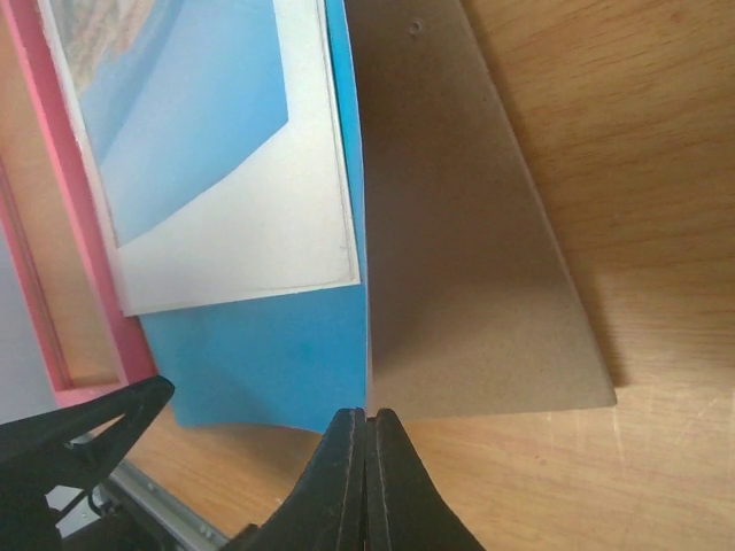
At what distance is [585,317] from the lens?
4.56 inches

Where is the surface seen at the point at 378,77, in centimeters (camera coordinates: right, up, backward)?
(0.4, 5.9, -13.7)

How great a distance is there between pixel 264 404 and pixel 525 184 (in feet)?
0.600

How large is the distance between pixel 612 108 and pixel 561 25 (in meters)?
0.023

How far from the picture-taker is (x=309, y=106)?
0.164m

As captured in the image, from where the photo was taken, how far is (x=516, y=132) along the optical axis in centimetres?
11.8

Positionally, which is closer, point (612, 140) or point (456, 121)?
point (612, 140)

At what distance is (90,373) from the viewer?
49.7 centimetres

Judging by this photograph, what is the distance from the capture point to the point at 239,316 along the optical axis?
0.774ft

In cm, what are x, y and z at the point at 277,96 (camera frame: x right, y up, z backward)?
(-3.4, 6.9, -17.6)

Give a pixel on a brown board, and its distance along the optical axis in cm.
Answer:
[482,263], 12.9 cm

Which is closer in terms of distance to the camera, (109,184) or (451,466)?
(451,466)

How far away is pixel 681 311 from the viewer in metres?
0.102

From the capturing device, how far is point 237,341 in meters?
0.245

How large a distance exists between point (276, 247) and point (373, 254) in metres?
0.060

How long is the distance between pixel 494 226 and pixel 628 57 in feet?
0.159

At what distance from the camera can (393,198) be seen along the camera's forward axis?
143 millimetres

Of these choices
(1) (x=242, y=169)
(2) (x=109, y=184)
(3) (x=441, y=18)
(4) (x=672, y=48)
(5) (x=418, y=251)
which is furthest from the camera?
(2) (x=109, y=184)
